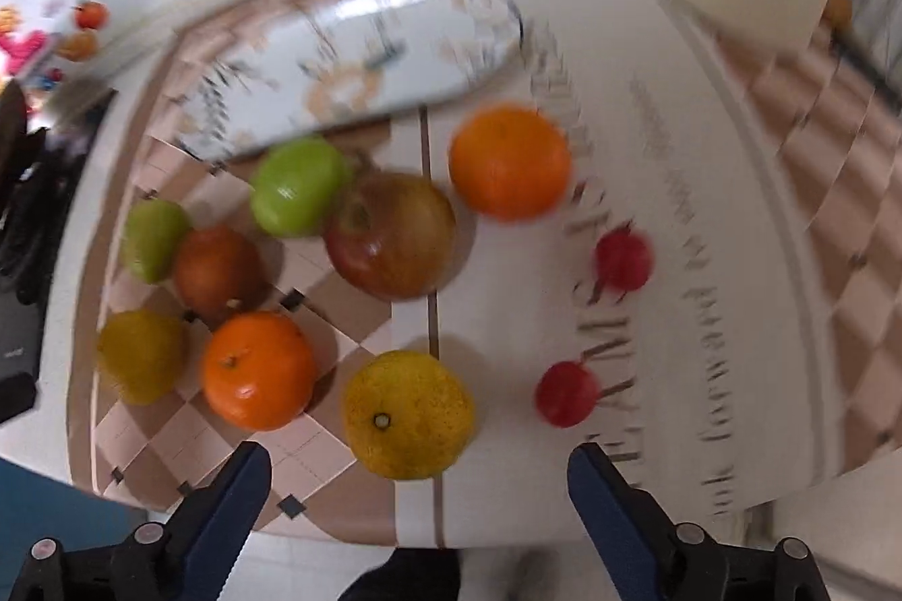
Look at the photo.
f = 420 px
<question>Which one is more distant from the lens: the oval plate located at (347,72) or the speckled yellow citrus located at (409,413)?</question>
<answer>The oval plate.</answer>
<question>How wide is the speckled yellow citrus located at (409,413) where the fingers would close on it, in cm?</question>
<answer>5.3 centimetres.</answer>
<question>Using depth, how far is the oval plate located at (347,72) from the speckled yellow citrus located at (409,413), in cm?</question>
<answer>25.2 centimetres.</answer>
